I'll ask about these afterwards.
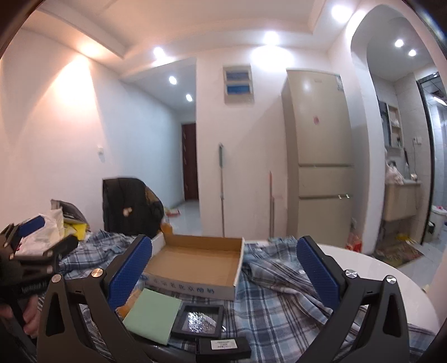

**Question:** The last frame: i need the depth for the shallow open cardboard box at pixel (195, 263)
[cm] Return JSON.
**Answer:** {"result_cm": 39}

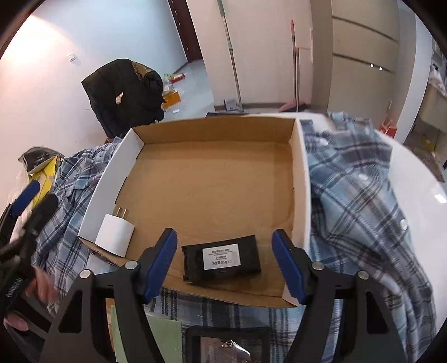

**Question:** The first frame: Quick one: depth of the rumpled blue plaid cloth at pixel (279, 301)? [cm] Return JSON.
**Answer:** {"result_cm": 25}

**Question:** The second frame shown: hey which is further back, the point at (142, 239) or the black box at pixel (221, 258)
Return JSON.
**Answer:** {"result": "point at (142, 239)"}

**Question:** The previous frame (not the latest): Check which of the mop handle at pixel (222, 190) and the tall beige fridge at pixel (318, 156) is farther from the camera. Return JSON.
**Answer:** {"result": "mop handle"}

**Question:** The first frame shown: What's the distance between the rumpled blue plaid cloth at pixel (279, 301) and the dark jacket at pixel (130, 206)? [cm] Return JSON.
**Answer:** {"result_cm": 154}

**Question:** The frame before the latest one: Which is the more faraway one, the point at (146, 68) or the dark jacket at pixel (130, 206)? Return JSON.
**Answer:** {"result": "point at (146, 68)"}

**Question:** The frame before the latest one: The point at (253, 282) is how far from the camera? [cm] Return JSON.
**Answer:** {"result_cm": 31}

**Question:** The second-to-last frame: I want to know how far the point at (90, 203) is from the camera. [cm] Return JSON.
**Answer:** {"result_cm": 159}

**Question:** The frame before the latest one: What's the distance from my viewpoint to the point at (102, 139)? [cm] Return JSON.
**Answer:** {"result_cm": 178}

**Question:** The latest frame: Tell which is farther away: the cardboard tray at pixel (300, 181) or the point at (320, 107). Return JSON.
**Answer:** {"result": "point at (320, 107)"}

